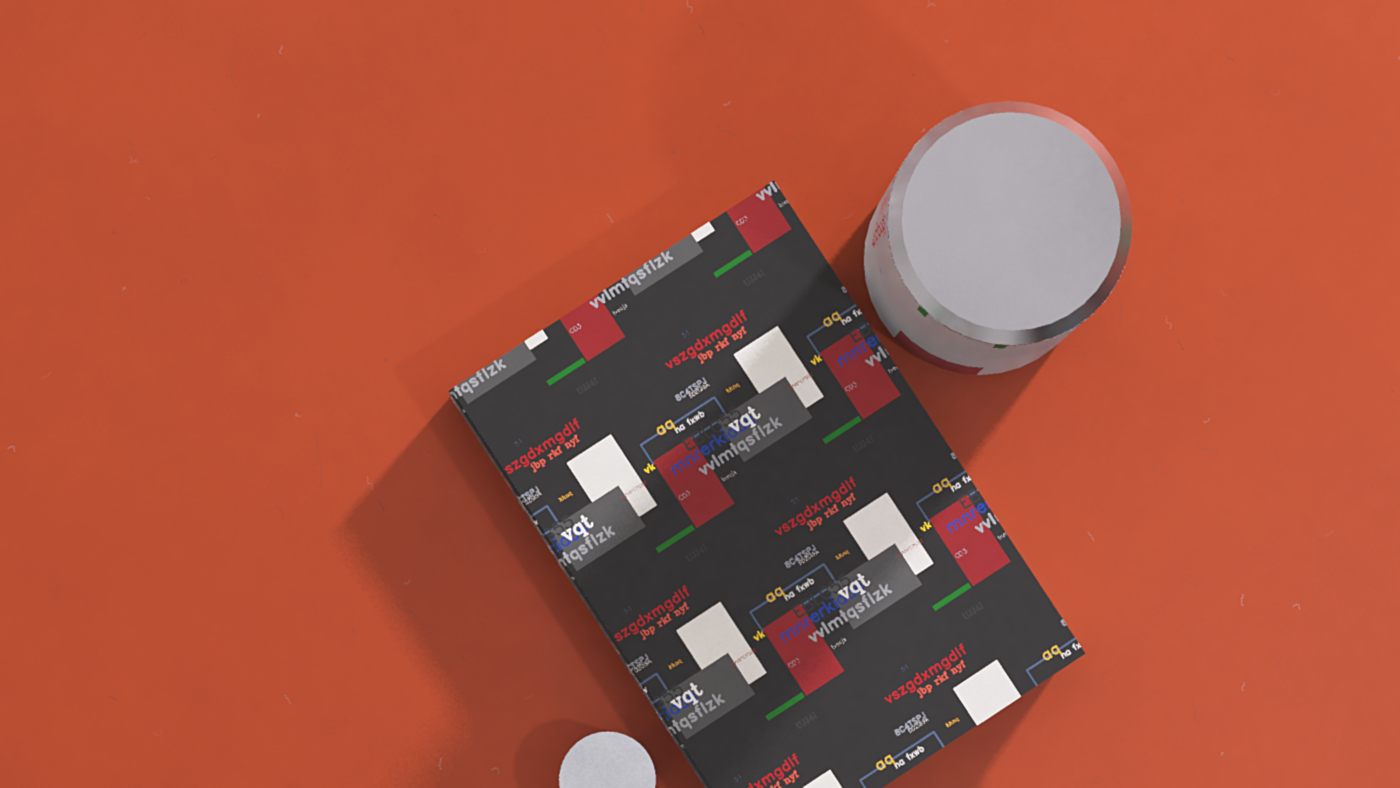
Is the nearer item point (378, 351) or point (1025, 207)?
point (1025, 207)

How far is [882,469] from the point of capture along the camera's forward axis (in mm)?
1459

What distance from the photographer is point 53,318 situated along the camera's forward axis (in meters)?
1.48

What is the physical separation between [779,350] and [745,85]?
0.09m

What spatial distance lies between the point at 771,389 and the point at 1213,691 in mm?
174

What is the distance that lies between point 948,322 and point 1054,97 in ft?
0.47

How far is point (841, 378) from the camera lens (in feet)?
4.79

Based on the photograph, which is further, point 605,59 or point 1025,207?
point 605,59

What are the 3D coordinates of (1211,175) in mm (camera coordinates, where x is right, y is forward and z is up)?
(166, 1496, 71)

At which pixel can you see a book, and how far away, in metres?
(765,514), 1.456 metres

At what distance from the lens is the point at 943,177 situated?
138.1 centimetres

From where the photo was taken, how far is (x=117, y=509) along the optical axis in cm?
147.4

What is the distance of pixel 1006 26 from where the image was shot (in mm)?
1497

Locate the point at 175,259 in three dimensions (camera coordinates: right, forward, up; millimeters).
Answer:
(-169, 1482, 43)

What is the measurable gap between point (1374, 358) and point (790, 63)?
212 millimetres

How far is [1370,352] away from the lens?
1.49 m

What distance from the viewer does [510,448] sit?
1.46 metres
